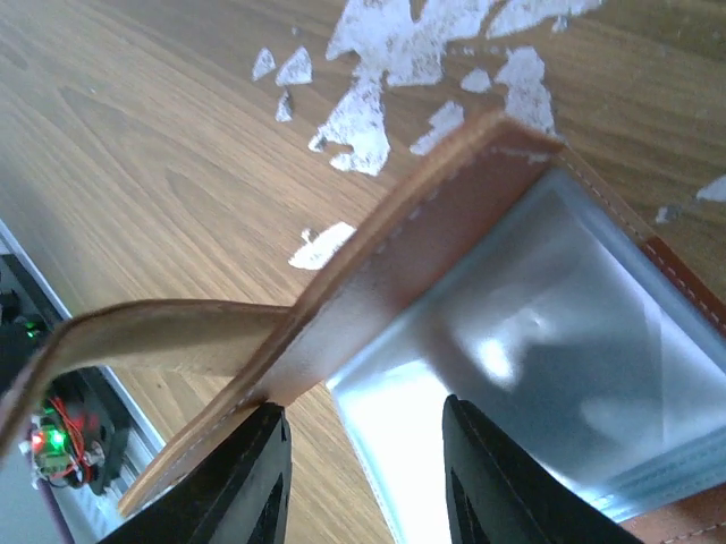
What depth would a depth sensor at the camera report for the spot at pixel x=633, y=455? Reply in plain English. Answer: I'd estimate 9.6 cm.
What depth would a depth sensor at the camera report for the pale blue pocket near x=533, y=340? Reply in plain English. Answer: Looks like 10.3 cm.
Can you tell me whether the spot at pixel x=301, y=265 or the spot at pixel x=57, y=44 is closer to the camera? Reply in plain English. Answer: The spot at pixel x=301, y=265 is the nearer one.
